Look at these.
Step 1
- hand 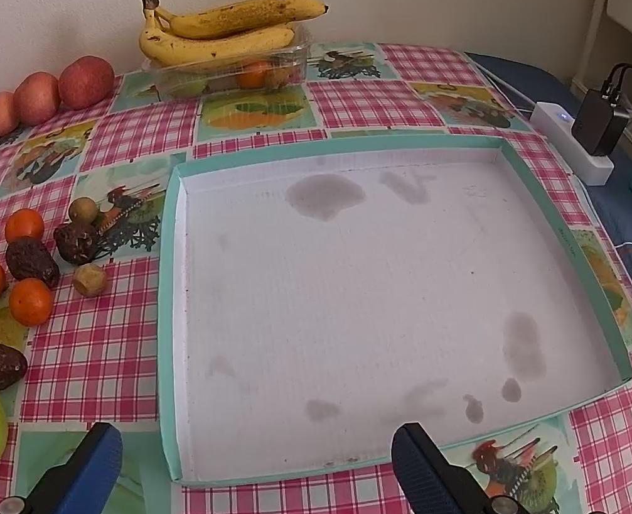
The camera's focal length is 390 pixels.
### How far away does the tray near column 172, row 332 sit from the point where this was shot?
Along the camera's viewing axis, the tray near column 172, row 332 is 207 millimetres out.

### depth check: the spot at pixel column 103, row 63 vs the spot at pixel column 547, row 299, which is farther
Comparing how far the spot at pixel column 103, row 63 and the spot at pixel column 547, row 299 are from the camera, the farther is the spot at pixel column 103, row 63.

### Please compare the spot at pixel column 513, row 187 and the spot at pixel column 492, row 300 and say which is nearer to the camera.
Of the spot at pixel column 513, row 187 and the spot at pixel column 492, row 300, the one in front from the camera's view is the spot at pixel column 492, row 300.

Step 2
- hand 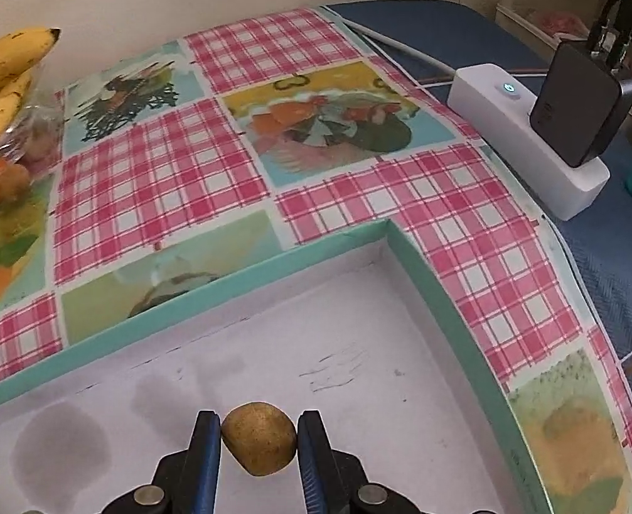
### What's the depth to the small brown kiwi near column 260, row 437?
The small brown kiwi near column 260, row 437 has a depth from the camera of 109 millimetres.

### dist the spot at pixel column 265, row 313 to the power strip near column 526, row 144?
A string stretched from the spot at pixel column 265, row 313 to the power strip near column 526, row 144 would measure 181 millimetres.

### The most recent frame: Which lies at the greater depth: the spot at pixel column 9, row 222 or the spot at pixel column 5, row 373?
Of the pair the spot at pixel column 9, row 222 and the spot at pixel column 5, row 373, the one farther out is the spot at pixel column 9, row 222.

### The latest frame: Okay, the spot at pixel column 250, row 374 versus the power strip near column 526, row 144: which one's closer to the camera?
Between the spot at pixel column 250, row 374 and the power strip near column 526, row 144, the one that comes first in depth is the spot at pixel column 250, row 374.

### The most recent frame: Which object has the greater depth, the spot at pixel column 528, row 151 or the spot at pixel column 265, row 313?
Depth comparison of the spot at pixel column 528, row 151 and the spot at pixel column 265, row 313: the farther is the spot at pixel column 528, row 151.

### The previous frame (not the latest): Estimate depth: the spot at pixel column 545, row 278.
By my estimate, the spot at pixel column 545, row 278 is 260 millimetres from the camera.

